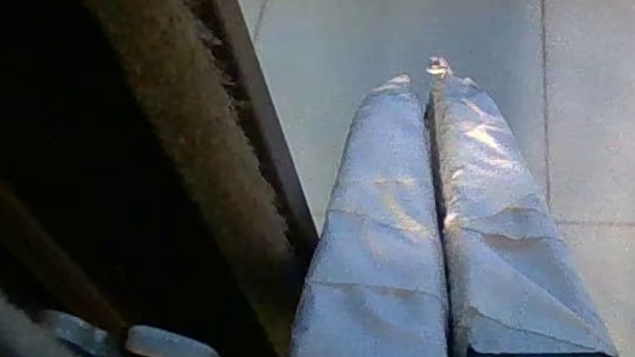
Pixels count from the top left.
<question>Which of these two is further from the camera: the point at 506,17, the point at 587,242?</question>
<answer>point at 506,17</answer>
<question>what is distance of the point at 530,102 to the camera
(Unit: metres) Round it.</question>
<answer>1.4</answer>
<question>What's the distance from my viewpoint to the point at 617,272 (metres)? Round it.</question>
<answer>1.2</answer>
<question>what is distance of the point at 576,122 to the camera
(Unit: metres) Round it.</question>
<answer>1.4</answer>
<question>Depth of the point at 622,88 from the viewer (metres)? Round it.</question>
<answer>1.4</answer>
<question>Estimate the camera's range to the point at 379,47. (Unit: metres) Round it.</question>
<answer>1.5</answer>
<question>What's the length of the vector from the point at 622,88 to the point at 587,242 (metres)? Round it.</question>
<answer>0.3</answer>
